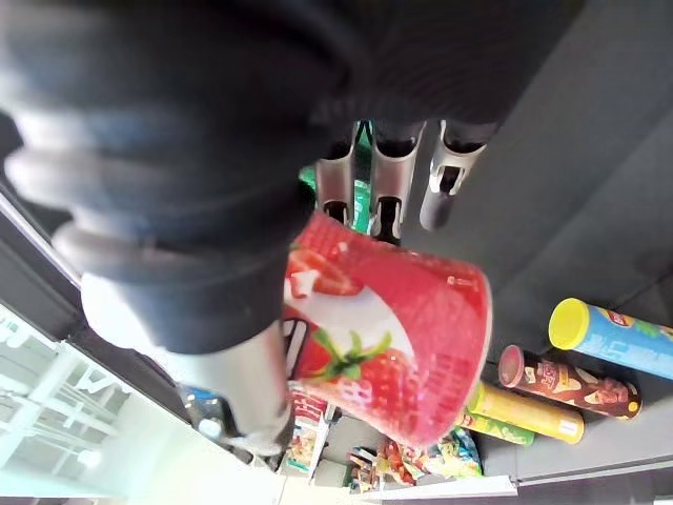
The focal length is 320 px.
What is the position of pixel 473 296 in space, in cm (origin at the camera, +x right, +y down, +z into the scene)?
(4.8, 1.0, 10.5)

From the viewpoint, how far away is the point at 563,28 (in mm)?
61

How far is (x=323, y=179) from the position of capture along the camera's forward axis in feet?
0.488

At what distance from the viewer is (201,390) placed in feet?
0.251

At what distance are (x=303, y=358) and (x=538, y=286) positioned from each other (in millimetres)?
593

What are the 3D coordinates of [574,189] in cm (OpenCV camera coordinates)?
(32.4, -9.8, 41.7)

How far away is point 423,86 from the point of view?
6.3cm

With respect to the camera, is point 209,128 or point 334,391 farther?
point 334,391

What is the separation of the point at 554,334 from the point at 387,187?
0.393 metres

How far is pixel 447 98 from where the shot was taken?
0.221 feet

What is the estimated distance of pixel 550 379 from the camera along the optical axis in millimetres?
447

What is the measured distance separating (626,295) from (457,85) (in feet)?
2.062

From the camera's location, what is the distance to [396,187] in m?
0.148

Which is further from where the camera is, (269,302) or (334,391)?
(334,391)

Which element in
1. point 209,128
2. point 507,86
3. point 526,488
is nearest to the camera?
point 209,128

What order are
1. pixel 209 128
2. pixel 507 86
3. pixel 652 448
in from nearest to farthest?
1. pixel 209 128
2. pixel 507 86
3. pixel 652 448

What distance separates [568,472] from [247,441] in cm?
69.9

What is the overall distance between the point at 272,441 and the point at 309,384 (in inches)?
0.75

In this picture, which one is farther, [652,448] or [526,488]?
[526,488]

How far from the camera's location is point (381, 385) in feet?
0.327

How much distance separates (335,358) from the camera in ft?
0.328

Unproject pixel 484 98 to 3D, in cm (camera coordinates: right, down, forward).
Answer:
(3.4, -3.7, 7.0)
